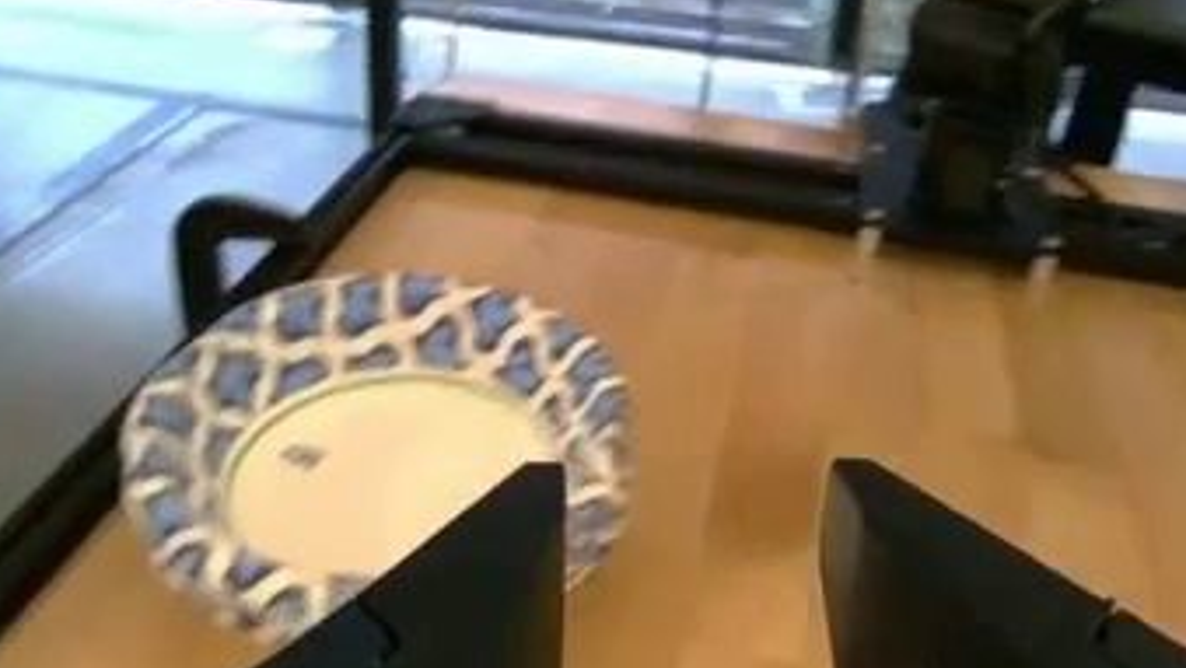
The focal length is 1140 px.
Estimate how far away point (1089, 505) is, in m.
0.520
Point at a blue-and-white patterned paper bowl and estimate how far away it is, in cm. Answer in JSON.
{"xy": [341, 417], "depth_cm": 48.6}
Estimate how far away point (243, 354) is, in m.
0.462
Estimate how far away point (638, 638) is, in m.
0.432
